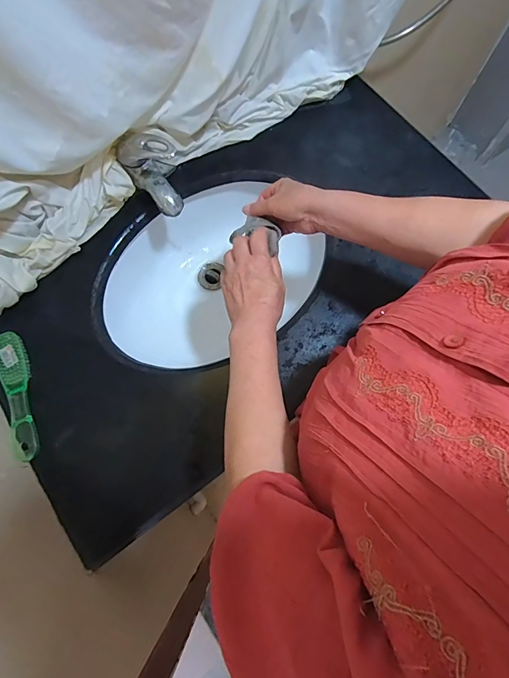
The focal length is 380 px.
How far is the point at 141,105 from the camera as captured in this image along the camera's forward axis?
20.14 inches

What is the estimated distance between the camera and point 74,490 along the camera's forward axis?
0.550 metres

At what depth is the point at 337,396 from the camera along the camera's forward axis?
0.303 meters

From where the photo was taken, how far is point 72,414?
1.897 ft

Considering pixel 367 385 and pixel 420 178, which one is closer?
pixel 367 385

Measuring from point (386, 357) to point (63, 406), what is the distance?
495 mm

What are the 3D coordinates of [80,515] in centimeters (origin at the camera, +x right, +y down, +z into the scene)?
(-24.0, 24.3, 54.0)

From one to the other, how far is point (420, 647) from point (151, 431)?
0.457 meters

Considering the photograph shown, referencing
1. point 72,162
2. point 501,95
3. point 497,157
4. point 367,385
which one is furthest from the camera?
point 497,157

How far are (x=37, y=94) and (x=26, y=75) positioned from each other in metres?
0.022

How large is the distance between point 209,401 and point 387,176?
48.5cm

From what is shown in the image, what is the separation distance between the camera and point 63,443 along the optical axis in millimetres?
566

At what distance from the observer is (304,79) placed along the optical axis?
0.628 m

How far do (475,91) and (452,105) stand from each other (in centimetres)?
7.5

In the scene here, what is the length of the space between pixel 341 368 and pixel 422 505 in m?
0.134

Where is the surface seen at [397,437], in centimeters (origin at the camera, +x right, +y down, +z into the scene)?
(9.0, 6.1, 24.4)

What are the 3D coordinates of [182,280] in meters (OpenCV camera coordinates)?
(-0.148, -0.122, 0.781)

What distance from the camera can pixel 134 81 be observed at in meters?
0.479

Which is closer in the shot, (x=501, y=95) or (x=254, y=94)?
(x=254, y=94)

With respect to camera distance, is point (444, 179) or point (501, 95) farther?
point (501, 95)

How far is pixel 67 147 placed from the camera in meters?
0.499

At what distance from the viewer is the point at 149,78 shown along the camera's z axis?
1.603ft

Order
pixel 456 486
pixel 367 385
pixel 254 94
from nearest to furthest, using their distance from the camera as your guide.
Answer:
pixel 456 486
pixel 367 385
pixel 254 94
